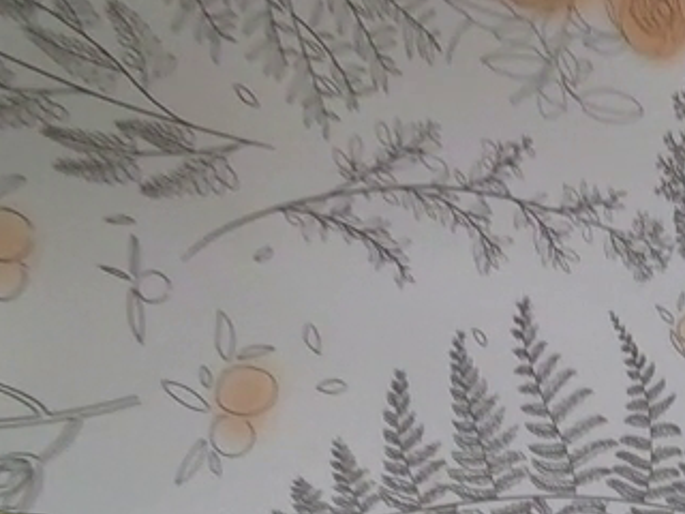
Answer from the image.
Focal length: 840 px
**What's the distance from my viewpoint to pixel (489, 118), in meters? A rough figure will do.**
~0.20 m

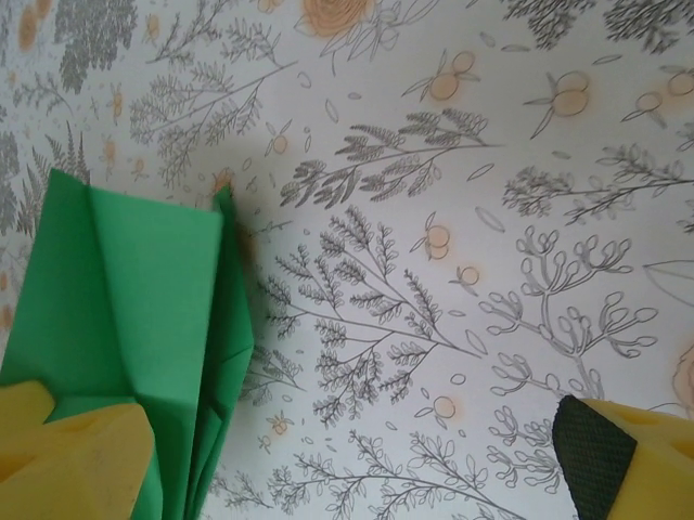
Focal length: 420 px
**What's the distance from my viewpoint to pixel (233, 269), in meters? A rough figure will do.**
~0.21 m

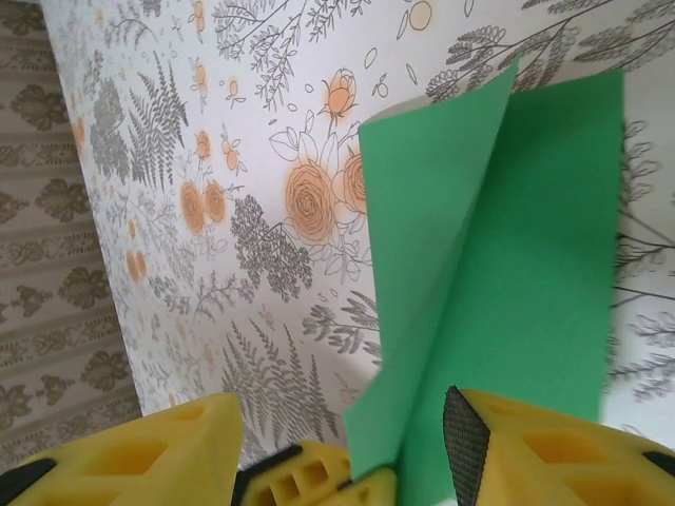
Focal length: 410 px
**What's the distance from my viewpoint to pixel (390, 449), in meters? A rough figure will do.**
~0.17 m

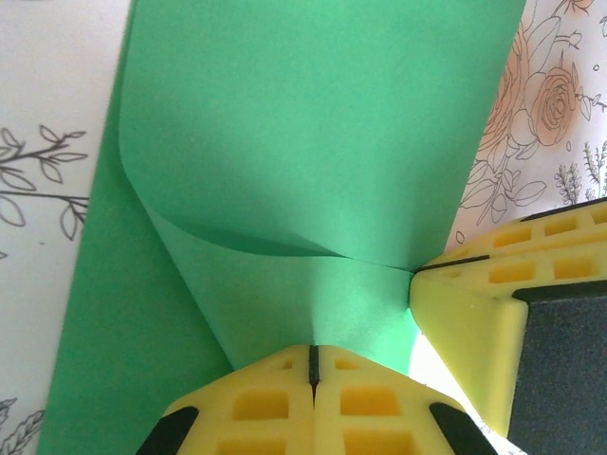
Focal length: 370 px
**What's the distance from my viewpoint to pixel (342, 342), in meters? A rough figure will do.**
~0.10 m

